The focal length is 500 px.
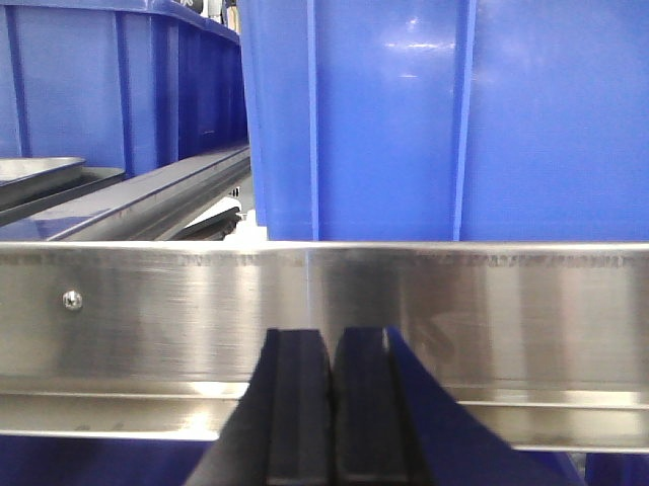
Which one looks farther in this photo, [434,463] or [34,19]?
[34,19]

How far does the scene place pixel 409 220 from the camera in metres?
0.231

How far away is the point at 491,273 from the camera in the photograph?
0.750ft

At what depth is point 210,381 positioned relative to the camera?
23.4cm

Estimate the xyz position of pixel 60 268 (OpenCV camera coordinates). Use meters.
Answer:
(-0.110, 0.017, 0.211)

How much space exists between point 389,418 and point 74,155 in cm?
47.7

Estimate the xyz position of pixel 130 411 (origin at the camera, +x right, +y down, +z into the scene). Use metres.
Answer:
(-0.091, 0.087, 0.237)

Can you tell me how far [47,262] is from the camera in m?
0.206

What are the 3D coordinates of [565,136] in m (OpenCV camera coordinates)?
(0.105, -0.040, 0.219)

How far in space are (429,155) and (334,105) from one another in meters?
0.048

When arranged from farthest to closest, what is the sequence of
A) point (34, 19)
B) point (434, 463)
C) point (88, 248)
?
1. point (34, 19)
2. point (88, 248)
3. point (434, 463)

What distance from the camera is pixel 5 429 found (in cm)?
23.8

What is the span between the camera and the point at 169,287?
224 millimetres

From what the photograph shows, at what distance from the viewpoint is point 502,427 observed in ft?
0.751

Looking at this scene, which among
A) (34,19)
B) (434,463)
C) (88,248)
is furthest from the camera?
(34,19)

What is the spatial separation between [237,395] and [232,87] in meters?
0.531

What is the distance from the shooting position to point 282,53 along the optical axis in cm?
21.9

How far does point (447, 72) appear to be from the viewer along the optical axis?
216 millimetres

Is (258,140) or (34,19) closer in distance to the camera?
(258,140)

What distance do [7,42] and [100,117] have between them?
101mm

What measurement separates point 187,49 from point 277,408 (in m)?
0.485

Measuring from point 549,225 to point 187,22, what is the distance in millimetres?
409

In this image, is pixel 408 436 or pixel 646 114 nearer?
pixel 408 436
